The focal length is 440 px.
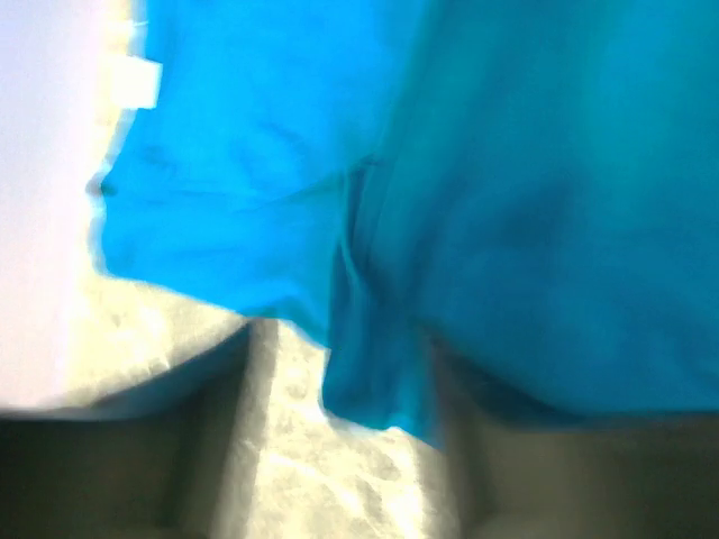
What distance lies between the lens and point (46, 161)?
279 millimetres

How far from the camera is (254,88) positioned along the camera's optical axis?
213 millimetres

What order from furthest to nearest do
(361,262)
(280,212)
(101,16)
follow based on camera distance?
(101,16), (280,212), (361,262)

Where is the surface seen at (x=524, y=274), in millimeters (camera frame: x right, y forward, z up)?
(59, 157, -1)

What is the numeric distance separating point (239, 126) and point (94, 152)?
0.479ft

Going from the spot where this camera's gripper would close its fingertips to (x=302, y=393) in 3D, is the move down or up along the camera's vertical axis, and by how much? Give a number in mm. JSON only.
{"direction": "down", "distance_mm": 45}

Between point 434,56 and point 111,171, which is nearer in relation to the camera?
point 434,56

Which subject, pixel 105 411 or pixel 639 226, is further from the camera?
pixel 639 226

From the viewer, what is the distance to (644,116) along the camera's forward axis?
135 mm

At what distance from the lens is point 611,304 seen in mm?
145

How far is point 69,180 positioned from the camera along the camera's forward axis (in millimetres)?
295

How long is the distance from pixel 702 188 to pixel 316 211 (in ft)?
0.464

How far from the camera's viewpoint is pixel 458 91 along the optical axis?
160 millimetres

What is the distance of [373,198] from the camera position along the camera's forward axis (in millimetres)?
183

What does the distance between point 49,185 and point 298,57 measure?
201 mm

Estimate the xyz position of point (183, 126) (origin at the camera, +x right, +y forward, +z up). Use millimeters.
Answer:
(-97, 242, 81)

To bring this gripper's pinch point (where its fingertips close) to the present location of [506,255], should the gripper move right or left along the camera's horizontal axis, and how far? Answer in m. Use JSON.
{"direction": "right", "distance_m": 0.060}

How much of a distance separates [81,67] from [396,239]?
24.2 cm

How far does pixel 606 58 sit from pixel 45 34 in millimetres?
293

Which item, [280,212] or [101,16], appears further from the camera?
[101,16]

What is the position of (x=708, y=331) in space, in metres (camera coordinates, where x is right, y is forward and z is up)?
(0.108, 0.135, -0.018)

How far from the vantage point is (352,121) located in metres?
0.182

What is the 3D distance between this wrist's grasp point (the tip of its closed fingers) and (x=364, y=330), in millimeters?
39

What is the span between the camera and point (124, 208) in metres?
0.269

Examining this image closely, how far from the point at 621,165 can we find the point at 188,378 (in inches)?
5.51

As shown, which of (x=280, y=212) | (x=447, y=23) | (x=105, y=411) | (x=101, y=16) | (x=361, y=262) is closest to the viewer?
(x=105, y=411)

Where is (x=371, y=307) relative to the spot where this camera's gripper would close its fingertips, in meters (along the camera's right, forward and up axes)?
(0.012, 0.037, 0.003)
